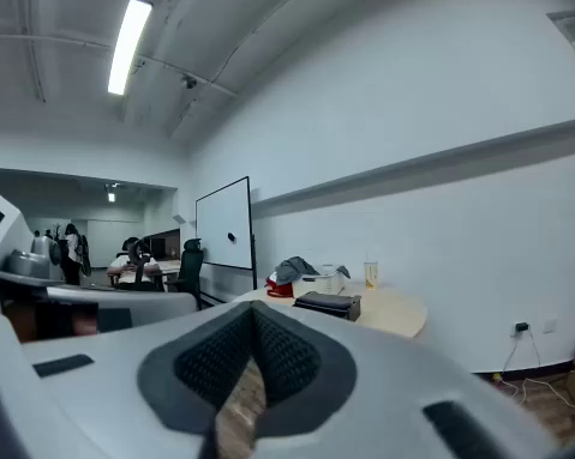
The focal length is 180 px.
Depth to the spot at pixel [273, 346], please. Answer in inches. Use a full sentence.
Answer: From where the picture was taken, the spot at pixel [273, 346] is about 3.5 inches away.
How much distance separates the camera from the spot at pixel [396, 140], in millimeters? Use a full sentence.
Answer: From where the picture was taken, the spot at pixel [396, 140] is about 1003 millimeters away.
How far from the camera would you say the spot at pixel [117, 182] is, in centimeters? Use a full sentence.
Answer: From the lens, the spot at pixel [117, 182] is about 216.3 centimeters away.
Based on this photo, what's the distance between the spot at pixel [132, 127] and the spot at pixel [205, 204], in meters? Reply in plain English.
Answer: Straight-line distance, the spot at pixel [132, 127] to the spot at pixel [205, 204]: 2.243 meters.
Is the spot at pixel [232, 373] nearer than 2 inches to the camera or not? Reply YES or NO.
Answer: NO
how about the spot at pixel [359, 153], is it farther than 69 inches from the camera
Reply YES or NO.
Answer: NO
